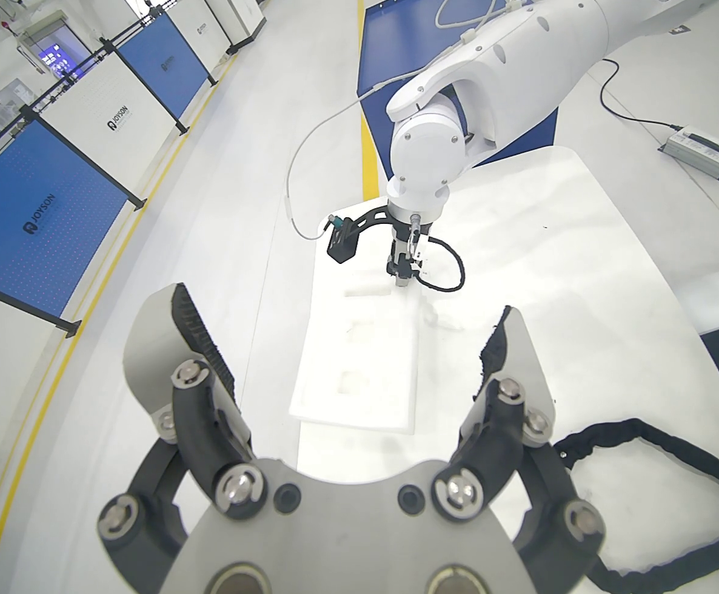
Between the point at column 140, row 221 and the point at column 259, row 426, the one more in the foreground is the point at column 259, row 426.
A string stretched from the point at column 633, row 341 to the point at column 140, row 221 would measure 365 centimetres.
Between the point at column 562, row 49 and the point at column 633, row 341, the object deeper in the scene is the point at column 633, row 341.
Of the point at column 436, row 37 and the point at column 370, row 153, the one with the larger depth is the point at column 370, row 153.
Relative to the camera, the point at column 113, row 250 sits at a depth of 266 centimetres.
